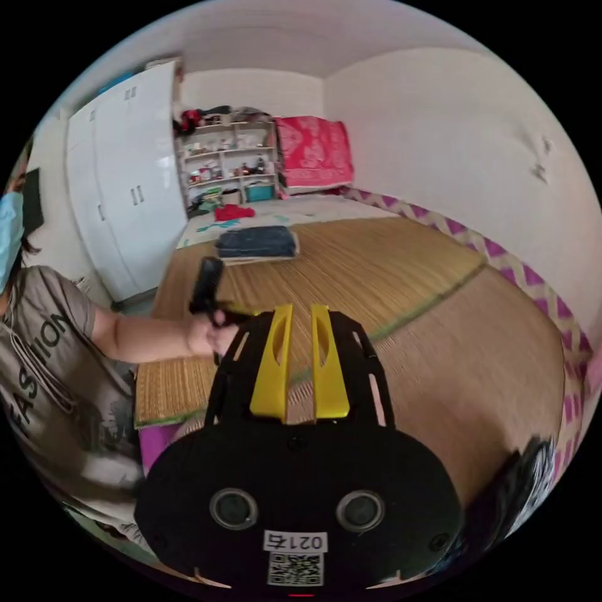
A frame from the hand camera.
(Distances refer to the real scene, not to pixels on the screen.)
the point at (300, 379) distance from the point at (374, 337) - 12.6 in
